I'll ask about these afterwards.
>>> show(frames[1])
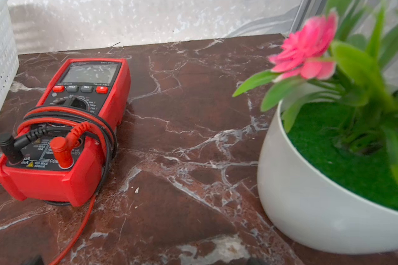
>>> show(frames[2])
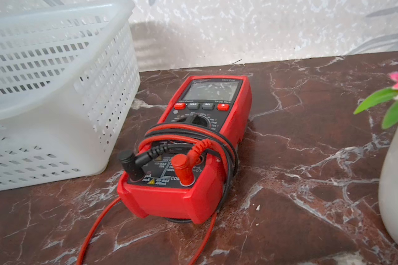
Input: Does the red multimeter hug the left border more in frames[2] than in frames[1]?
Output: No.
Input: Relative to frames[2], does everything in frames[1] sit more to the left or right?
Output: Left.
